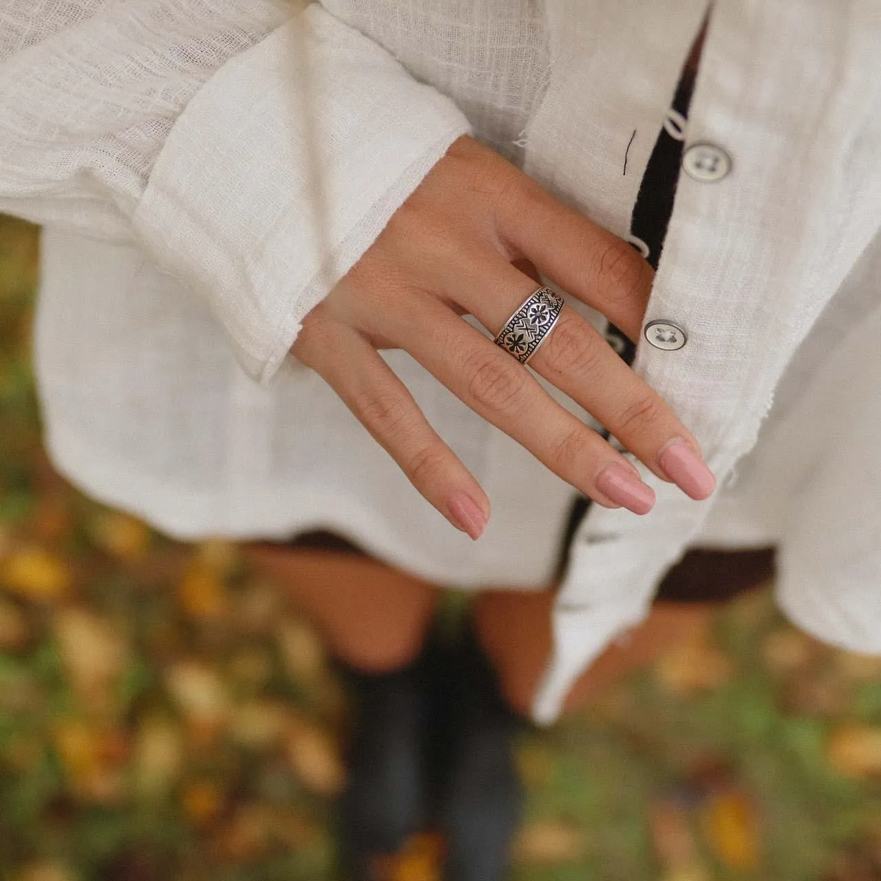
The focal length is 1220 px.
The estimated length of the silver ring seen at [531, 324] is 2 cm.
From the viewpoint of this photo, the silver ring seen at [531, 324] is 33 cm away.
